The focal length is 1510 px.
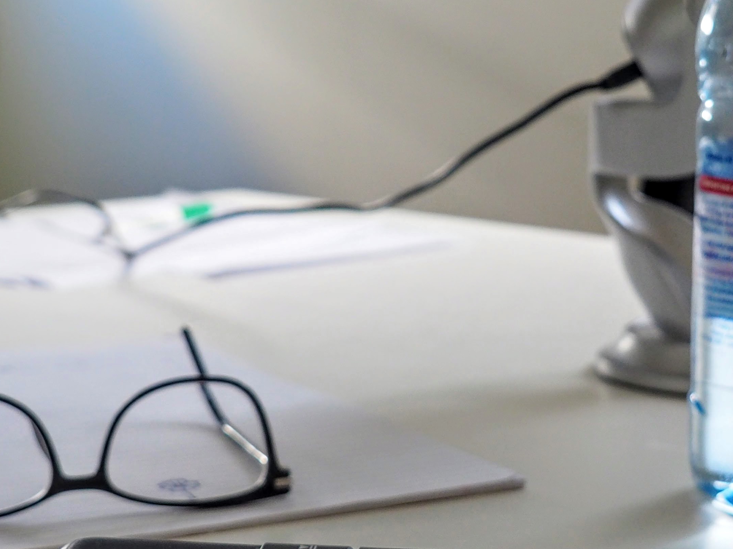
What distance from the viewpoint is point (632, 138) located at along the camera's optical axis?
797 mm

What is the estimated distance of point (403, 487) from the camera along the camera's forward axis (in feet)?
2.11

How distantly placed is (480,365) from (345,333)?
5.0 inches

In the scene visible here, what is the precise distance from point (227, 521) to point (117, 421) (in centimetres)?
7

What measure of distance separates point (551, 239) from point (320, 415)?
0.62 m

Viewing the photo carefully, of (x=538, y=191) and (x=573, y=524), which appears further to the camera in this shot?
(x=538, y=191)

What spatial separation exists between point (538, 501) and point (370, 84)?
2.04 m

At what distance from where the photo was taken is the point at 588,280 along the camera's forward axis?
1143 mm

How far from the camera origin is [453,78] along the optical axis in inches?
97.3

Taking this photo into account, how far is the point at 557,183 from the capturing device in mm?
2334

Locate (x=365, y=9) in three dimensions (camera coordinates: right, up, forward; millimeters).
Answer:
(-2, 460, 2613)

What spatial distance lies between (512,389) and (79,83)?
2.65 metres

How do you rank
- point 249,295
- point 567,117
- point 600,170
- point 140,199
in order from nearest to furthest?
point 600,170
point 249,295
point 140,199
point 567,117

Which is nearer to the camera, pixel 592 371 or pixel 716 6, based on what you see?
pixel 716 6

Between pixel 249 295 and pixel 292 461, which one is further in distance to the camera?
pixel 249 295

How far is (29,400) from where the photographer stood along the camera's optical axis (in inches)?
31.1

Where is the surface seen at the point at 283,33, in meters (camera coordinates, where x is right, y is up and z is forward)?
(-0.15, 0.44, 2.79)

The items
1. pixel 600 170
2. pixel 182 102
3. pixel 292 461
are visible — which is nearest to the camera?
pixel 292 461

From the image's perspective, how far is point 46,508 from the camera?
623mm

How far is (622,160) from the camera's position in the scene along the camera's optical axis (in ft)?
2.64

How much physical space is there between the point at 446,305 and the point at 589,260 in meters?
0.21

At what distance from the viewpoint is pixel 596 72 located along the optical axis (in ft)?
7.42

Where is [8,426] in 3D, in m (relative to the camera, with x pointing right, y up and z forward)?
(-0.17, -0.07, 0.74)
